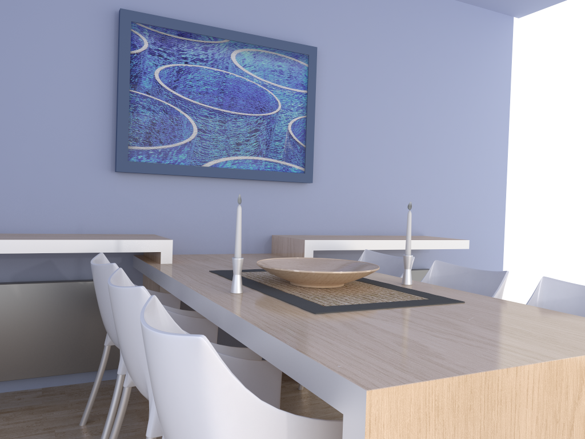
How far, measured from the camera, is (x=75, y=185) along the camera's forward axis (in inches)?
110

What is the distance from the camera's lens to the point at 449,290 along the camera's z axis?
2.01 meters

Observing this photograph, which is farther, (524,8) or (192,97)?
(524,8)

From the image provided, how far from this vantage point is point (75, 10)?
2.77 metres

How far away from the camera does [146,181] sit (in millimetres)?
2967

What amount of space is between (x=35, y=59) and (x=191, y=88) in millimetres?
828

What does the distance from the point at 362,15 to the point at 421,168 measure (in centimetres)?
121

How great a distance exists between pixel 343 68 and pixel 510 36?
5.65 ft

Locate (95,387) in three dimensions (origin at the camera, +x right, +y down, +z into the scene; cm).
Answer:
(-90, 77, 232)

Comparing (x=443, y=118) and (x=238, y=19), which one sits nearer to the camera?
(x=238, y=19)

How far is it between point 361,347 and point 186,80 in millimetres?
2293

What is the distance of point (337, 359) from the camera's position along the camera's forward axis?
1.04 metres

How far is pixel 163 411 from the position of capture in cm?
104

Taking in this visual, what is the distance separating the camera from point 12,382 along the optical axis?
106 inches

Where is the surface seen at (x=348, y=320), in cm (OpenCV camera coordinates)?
(15, 28, 139)

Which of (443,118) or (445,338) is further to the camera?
(443,118)

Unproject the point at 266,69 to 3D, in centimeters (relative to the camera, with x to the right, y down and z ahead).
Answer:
(-16, -95, 321)

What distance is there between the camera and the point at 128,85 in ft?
9.30

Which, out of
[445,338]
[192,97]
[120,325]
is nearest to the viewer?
[445,338]

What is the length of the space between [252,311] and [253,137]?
1.89 metres

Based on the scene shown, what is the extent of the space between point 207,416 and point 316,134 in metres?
2.73

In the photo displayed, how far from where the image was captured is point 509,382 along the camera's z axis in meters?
1.02

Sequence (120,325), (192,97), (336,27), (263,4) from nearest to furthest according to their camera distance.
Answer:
(120,325) → (192,97) → (263,4) → (336,27)
